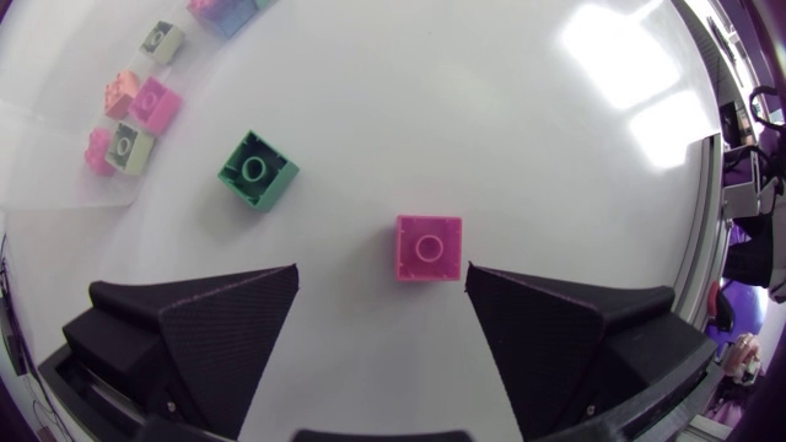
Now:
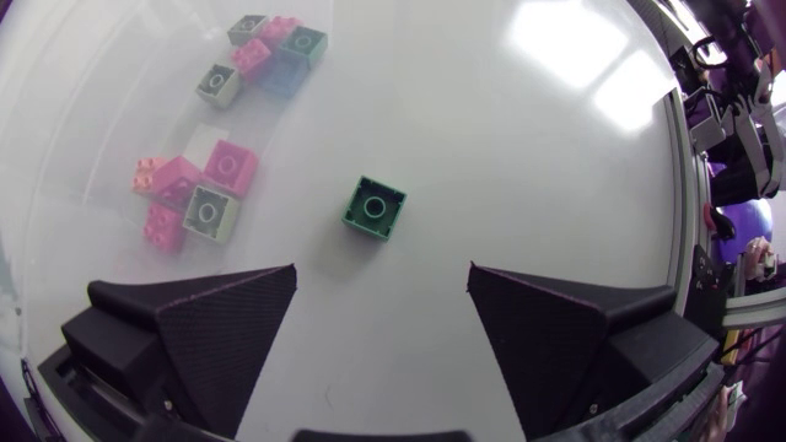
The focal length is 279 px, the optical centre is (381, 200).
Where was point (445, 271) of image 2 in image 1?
[327, 269]
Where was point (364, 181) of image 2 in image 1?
[250, 137]
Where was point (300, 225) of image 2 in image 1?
[197, 173]
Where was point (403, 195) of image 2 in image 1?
[284, 164]
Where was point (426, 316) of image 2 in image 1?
[293, 312]
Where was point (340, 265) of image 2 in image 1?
[220, 226]
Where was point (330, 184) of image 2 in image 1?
[234, 135]
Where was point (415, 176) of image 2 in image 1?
[326, 142]
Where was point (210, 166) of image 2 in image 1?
[137, 99]
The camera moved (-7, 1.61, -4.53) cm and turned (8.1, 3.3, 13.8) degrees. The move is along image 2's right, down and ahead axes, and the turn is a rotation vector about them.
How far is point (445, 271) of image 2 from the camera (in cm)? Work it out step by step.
In image 1: (327, 269)
Lens distortion: small
Corrected for the turn = (327, 269) rotated by (-8.1, -3.3, -13.8) degrees = (331, 327)
Disparity in x = 331 − 445 = -114 px
Pixels from centre = 331 − 381 = -50 px
Depth = (focal length × move right − pixels from centre × move ahead) ÷ disparity = (279 × (-7) − (-50) × (-4.53)) ÷ (-114) = (-1953 − 226.5) ÷ (-114) = -2179.5 ÷ (-114) = 19.1 cm
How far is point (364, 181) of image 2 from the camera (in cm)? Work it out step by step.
In image 1: (250, 137)
Lens distortion: too large to triangulate
Estimated depth ≈ 17.7 cm
